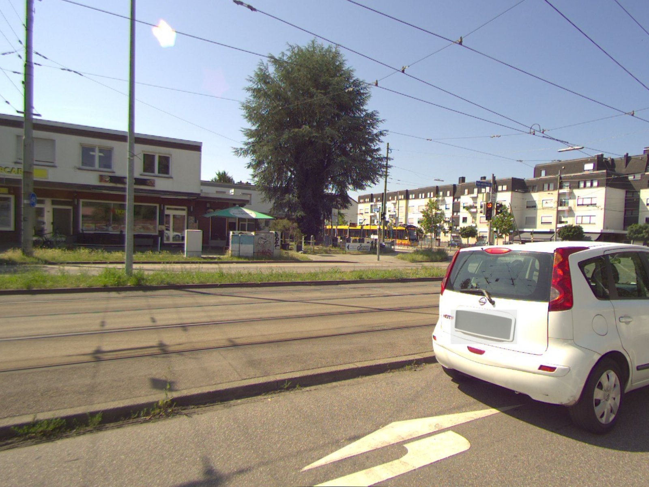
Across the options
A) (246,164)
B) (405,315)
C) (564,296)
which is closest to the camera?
(564,296)

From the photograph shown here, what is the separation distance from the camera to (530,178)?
231ft

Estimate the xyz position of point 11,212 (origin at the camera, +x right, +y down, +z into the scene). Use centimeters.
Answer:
(-1830, -172, 2416)

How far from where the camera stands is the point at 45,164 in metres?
23.2

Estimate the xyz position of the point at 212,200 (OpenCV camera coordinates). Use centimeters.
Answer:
(-850, -316, 3072)

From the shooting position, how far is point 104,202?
3062 cm

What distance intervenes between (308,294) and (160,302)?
3.30 metres

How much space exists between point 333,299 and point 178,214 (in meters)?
22.7

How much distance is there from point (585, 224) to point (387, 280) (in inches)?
2487

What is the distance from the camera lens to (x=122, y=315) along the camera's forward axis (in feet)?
22.3

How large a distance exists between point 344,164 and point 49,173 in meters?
21.6

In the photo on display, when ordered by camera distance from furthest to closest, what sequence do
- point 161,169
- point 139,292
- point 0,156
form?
point 161,169 → point 0,156 → point 139,292

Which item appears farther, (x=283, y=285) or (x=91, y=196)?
(x=91, y=196)

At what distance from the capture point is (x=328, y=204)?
37.7 m

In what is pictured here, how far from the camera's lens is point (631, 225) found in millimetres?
56444

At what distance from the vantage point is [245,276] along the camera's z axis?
11.1 m

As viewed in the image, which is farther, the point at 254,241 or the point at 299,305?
the point at 254,241

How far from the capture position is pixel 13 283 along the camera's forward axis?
8.69 meters

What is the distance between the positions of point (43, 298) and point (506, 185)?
74.5 meters

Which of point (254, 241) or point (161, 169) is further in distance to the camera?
point (161, 169)

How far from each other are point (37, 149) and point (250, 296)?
823 inches

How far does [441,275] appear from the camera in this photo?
4.26m

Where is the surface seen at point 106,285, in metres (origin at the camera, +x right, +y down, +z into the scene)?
(-4.99, 0.92, 9.37)
